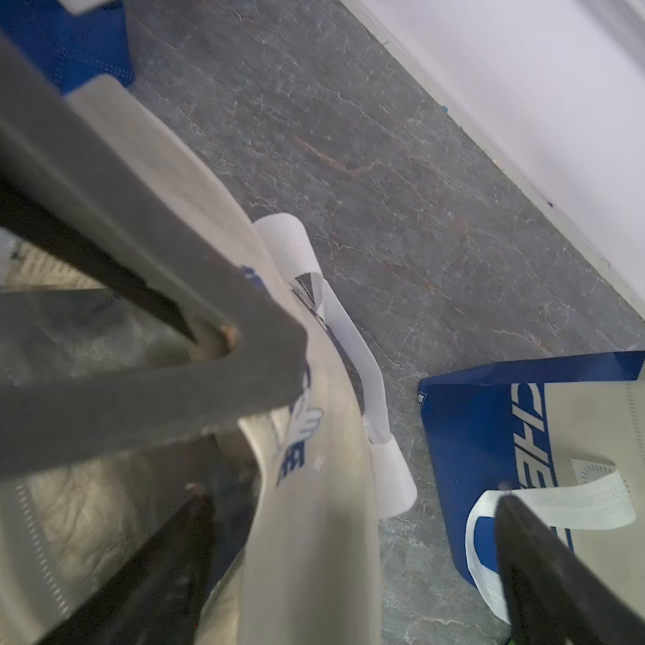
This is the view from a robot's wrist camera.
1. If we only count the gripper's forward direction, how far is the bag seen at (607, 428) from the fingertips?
The axial distance from the jaws to the bag seen at (607, 428) is 100 mm.
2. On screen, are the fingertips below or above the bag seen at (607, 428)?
In the image, the fingertips are below the bag seen at (607, 428).
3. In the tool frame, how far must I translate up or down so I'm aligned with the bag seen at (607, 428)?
For the arm to point straight at the bag seen at (607, 428), its up/down shift in the gripper frame is 63 mm down.
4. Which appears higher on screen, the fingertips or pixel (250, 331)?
Pixel (250, 331) is higher in the picture.
